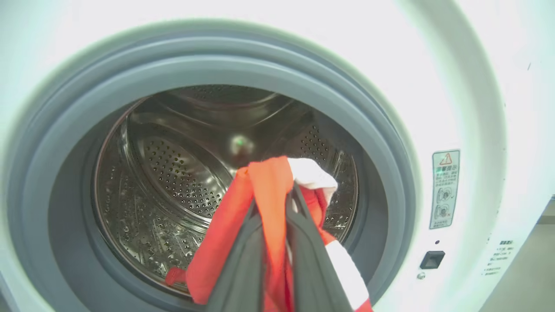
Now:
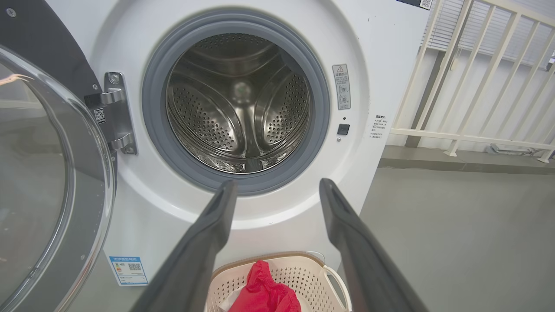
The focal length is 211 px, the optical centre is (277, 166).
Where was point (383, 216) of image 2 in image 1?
hidden
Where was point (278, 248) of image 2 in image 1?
out of view
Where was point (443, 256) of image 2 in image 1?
out of view
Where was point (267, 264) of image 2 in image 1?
out of view
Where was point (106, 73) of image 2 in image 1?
out of view
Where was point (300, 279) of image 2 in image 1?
out of view
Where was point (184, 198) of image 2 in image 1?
out of view
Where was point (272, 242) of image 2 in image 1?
out of view
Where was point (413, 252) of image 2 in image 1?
out of view
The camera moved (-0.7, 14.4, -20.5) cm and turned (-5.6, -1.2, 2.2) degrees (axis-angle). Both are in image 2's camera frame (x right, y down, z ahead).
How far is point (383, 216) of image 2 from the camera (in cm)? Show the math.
Match in image 1: hidden, so can't triangulate
Estimated depth ~ 101.7 cm
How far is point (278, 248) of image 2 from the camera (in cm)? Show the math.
Match in image 1: out of view, so can't triangulate
Estimated depth ~ 54.0 cm
